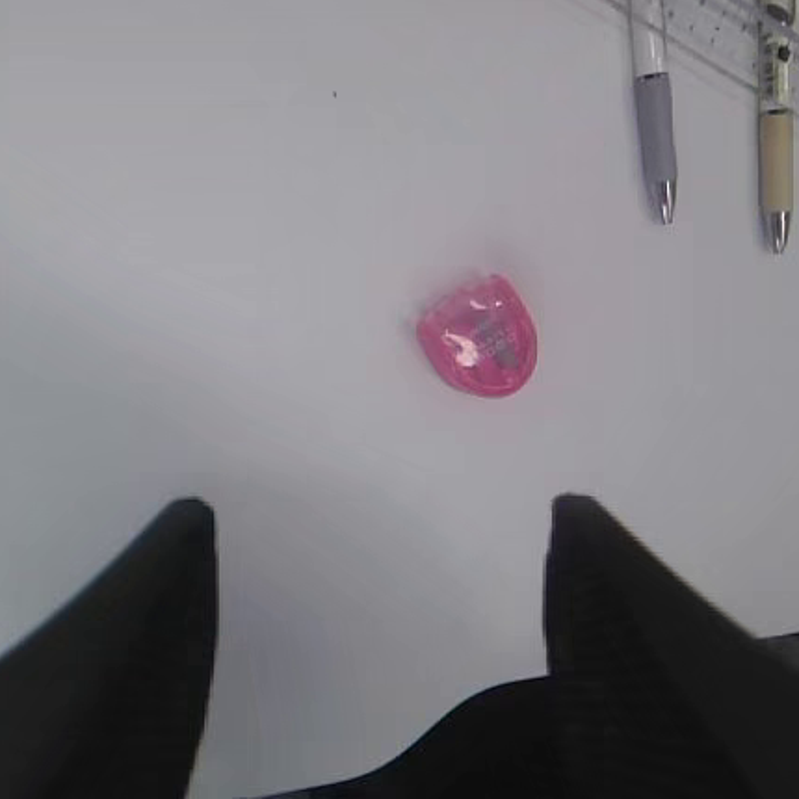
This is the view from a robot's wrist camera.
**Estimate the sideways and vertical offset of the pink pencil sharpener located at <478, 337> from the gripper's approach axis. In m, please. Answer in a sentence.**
To center the pink pencil sharpener located at <478, 337> on the tool axis, the gripper moves 0.035 meters right and 0.046 meters down.

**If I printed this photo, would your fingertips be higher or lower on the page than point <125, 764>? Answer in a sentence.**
In the photo, the fingertips appear higher than point <125, 764>.

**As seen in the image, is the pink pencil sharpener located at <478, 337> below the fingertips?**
No.

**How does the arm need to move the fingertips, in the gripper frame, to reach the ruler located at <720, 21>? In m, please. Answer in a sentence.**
The fingertips need to go 0.131 meters right, 0.054 meters up and 0.271 meters forward.

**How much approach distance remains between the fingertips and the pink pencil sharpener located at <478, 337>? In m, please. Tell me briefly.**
Approx. 0.195 meters.

